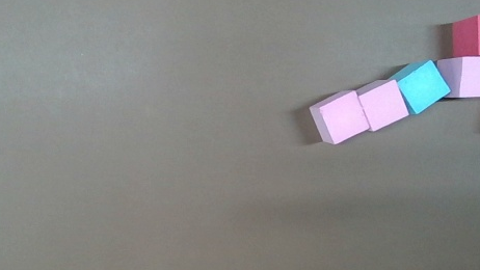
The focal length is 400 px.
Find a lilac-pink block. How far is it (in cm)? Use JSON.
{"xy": [382, 103], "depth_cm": 60.6}
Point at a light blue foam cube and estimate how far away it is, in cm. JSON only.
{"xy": [422, 84], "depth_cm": 60.6}
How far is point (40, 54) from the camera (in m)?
0.661
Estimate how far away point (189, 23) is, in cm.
65.3
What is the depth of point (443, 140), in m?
0.677
